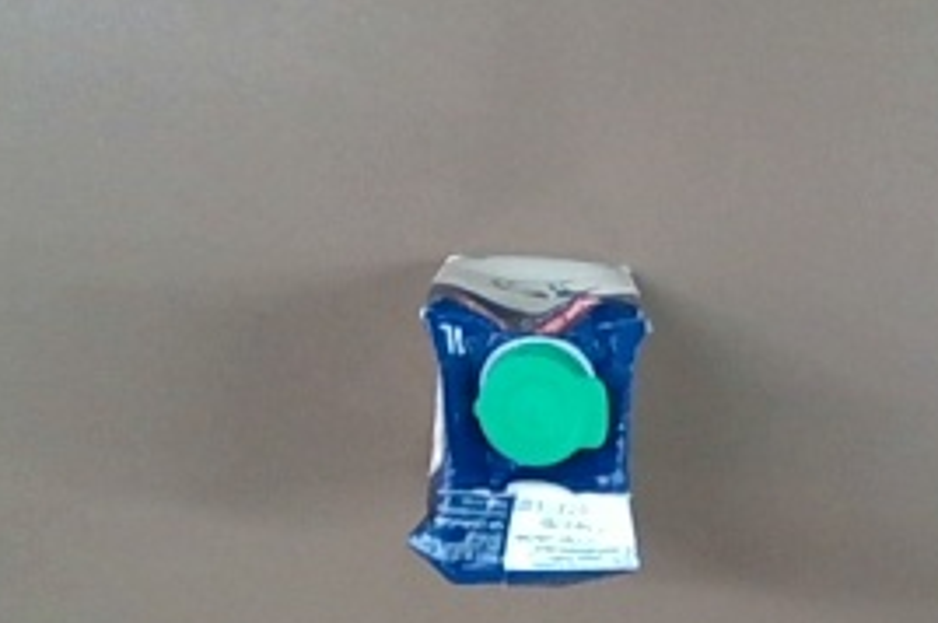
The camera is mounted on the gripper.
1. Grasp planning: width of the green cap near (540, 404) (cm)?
I'd say 3 centimetres.
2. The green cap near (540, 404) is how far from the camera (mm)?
It's 353 millimetres away.
